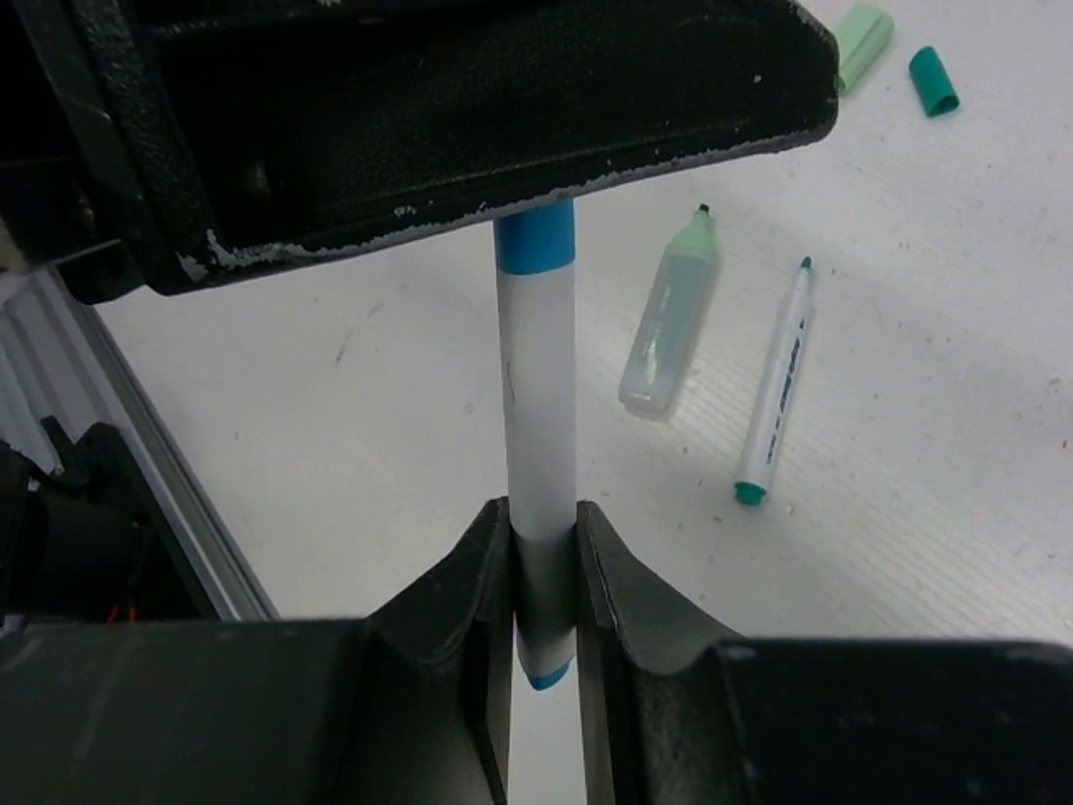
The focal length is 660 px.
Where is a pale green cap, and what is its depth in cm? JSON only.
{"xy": [864, 34], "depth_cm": 30.2}
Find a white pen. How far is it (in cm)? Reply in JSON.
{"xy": [537, 386], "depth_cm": 10.4}
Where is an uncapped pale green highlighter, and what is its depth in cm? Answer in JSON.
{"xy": [671, 309], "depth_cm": 29.7}
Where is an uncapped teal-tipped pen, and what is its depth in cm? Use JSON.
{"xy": [775, 383], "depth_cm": 27.2}
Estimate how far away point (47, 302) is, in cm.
51.0
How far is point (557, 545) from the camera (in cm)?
12.1
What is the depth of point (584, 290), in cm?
33.1
